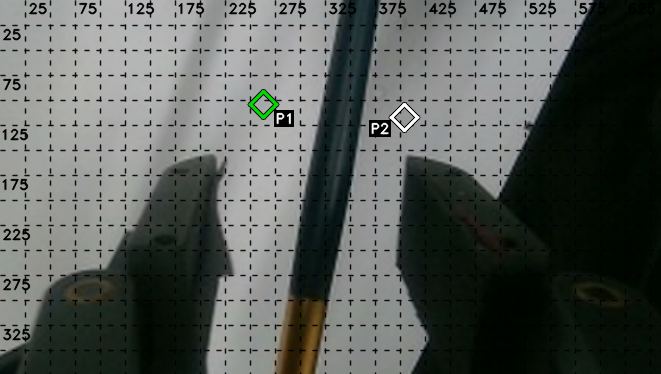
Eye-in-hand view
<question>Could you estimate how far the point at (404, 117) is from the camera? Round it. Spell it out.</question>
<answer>nineteen centimetres</answer>
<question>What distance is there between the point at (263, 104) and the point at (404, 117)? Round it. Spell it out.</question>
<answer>five centimetres</answer>
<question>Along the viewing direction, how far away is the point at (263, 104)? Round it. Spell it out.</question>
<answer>seventeen centimetres</answer>
